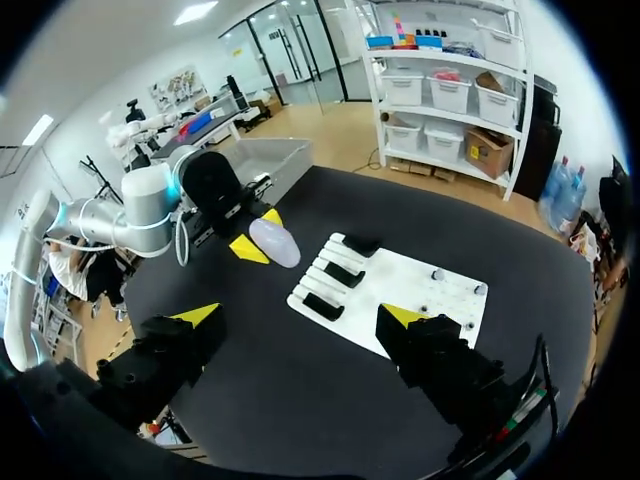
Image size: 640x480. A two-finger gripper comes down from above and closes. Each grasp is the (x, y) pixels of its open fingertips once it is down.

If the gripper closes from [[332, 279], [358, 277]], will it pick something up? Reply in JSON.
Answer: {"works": false, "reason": "too_narrow"}

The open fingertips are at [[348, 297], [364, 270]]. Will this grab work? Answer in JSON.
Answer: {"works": true}

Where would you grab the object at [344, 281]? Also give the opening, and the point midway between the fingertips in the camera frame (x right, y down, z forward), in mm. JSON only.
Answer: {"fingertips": [[338, 289], [351, 268]], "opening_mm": 42, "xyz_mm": [59, 71, 320]}

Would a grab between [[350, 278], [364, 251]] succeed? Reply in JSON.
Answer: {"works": false, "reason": "finger_hits_object"}

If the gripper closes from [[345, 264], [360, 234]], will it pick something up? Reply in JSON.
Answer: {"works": true}

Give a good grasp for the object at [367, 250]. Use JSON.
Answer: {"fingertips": [[339, 244], [385, 258]]}

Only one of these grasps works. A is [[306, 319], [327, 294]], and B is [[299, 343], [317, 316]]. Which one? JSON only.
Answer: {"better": "A", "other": "finger_hits_object"}

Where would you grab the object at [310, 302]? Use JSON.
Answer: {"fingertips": [[318, 323], [333, 299]]}

